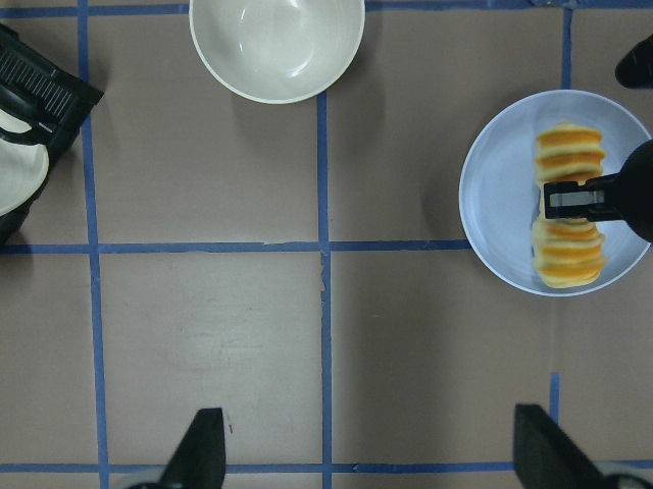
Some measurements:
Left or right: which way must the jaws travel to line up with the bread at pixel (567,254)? Right.
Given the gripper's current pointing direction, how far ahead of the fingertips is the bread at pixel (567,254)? About 290 mm.
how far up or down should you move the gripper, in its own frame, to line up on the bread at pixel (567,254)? Up: 19 mm.
